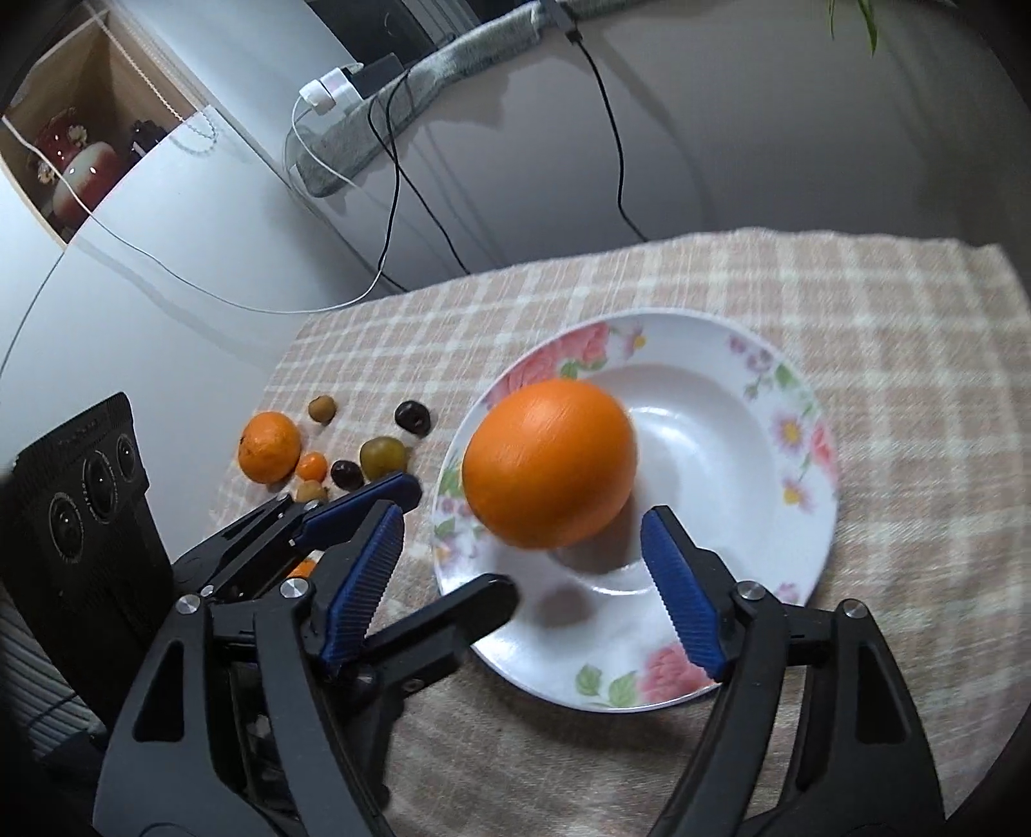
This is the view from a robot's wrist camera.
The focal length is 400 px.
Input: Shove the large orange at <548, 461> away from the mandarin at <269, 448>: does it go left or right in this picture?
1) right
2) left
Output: 1
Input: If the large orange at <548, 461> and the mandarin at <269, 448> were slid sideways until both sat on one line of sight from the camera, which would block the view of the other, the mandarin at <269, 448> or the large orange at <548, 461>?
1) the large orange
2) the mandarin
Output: 1
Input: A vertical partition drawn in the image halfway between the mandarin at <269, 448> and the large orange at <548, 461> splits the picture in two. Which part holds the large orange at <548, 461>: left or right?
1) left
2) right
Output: 2
